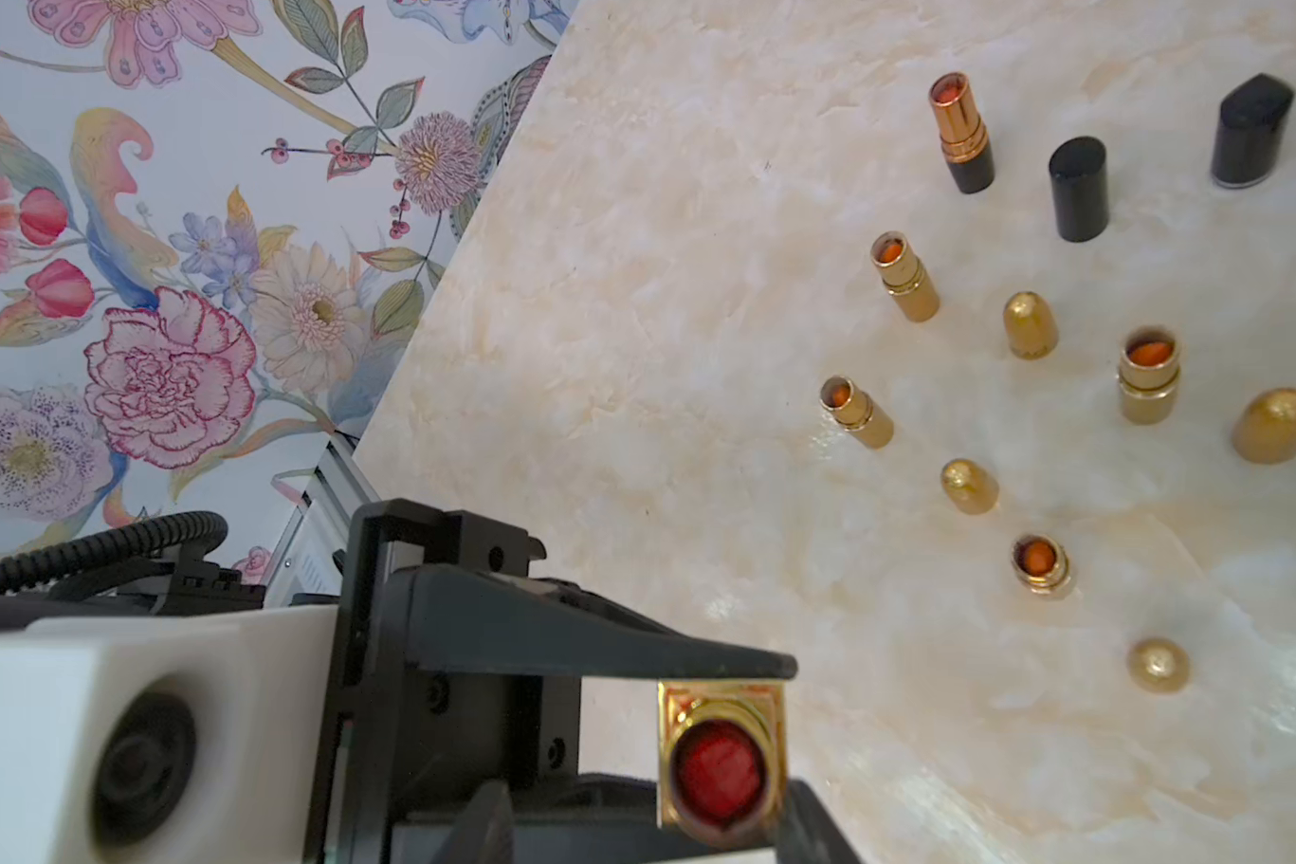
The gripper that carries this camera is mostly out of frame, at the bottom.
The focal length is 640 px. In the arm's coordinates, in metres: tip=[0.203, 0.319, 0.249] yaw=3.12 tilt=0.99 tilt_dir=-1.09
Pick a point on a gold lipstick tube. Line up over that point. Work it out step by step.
Gold lipstick tube: pixel (893, 255)
Going straight down, the gripper lands at: (970, 761)
Error right in the image ~ 0.010 m (measured in the arm's xy plane; from this camera angle, the point appears left of the landing spot)
Error up in the image ~ 0.201 m
Image right, in the arm's axes = (cos(yaw), sin(yaw)) = (cos(3.12), sin(3.12)) = (-1.000, 0.022)
Image up, in the arm's axes = (-sin(yaw), cos(yaw)) = (-0.022, -1.000)
Move = error right * image right + error up * image up = 0.010 * (-1.000, 0.022) + 0.201 * (-0.022, -1.000) = (-0.014, -0.201) m
Target = tip + move = (0.203, 0.319) + (-0.014, -0.201) = (0.189, 0.118) m
Distance to move = sqrt((-0.014)**2 + (-0.201)**2) = 0.201 m
Lined up before the move (within 0.02 m)? 0.201 >= 0.02, so no
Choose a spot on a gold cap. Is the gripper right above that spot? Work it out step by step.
Gold cap: pixel (1272, 429)
Going straight down, the gripper lands at: (970, 761)
Error right in the image ~ 0.117 m
Error up in the image ~ 0.104 m
Image right, in the arm's axes = (cos(yaw), sin(yaw)) = (cos(3.12), sin(3.12)) = (-1.000, 0.022)
Image up, in the arm's axes = (-sin(yaw), cos(yaw)) = (-0.022, -1.000)
Move = error right * image right + error up * image up = 0.117 * (-1.000, 0.022) + 0.104 * (-0.022, -1.000) = (-0.119, -0.101) m
Target = tip + move = (0.203, 0.319) + (-0.119, -0.101) = (0.084, 0.218) m
Distance to move = sqrt((-0.119)**2 + (-0.101)**2) = 0.156 m
Lined up (within 0.02 m)? 0.156 >= 0.02, so no
